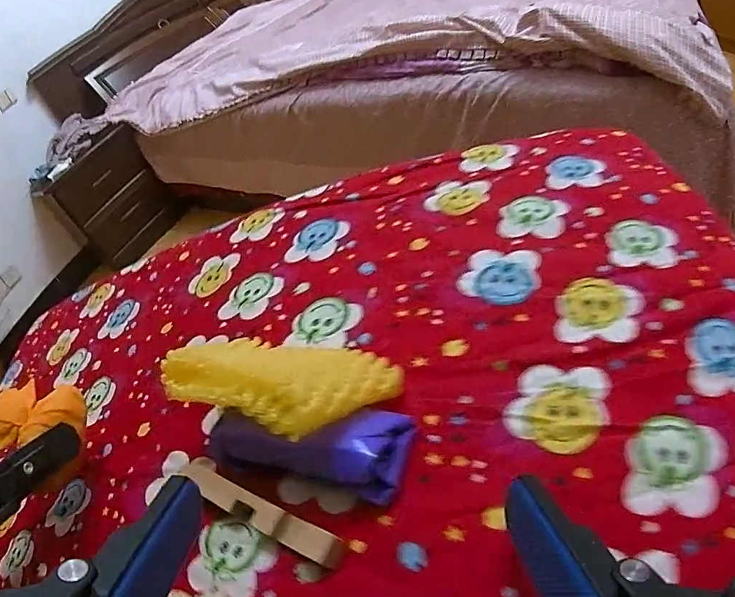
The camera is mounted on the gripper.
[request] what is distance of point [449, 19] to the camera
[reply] About 28.9 inches.
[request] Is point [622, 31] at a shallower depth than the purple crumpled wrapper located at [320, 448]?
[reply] No.
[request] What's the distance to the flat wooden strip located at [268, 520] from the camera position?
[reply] About 5.3 inches.
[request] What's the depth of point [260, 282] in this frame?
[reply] About 10.0 inches.
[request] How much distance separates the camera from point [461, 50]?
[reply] About 28.6 inches.
